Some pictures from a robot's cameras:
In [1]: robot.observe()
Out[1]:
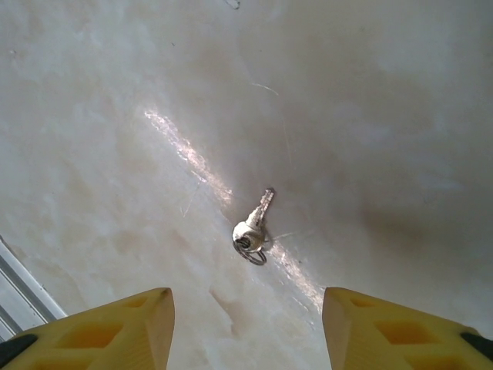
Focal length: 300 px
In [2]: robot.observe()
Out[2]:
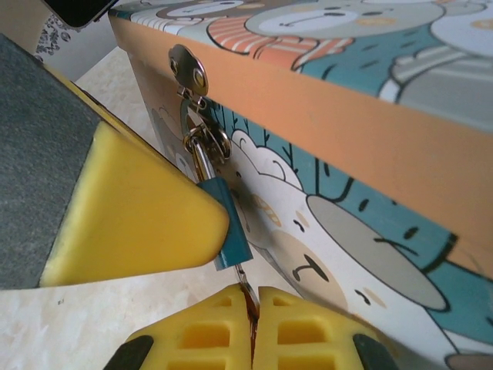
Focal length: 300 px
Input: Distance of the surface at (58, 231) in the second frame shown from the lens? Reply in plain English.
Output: 2.4 in from the camera.
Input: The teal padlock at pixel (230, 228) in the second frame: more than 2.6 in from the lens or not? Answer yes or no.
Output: yes
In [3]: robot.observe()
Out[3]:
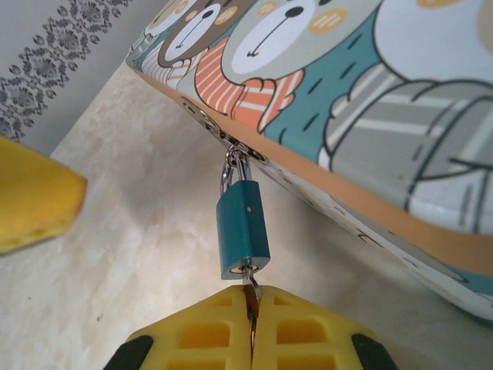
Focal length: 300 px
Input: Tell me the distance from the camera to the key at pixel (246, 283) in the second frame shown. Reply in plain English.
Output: Roughly 3.6 in.
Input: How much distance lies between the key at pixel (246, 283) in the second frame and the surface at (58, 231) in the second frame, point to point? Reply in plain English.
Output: I get 2.1 in.
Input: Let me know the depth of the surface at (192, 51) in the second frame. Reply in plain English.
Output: I'd estimate 3.0 in.
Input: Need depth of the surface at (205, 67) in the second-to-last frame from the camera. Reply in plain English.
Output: The surface at (205, 67) in the second-to-last frame sits about 2.9 in away.
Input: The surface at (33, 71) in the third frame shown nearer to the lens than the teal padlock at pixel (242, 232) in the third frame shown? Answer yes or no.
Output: no
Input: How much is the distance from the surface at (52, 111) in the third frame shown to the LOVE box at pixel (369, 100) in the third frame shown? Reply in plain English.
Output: Just about 23.6 in.
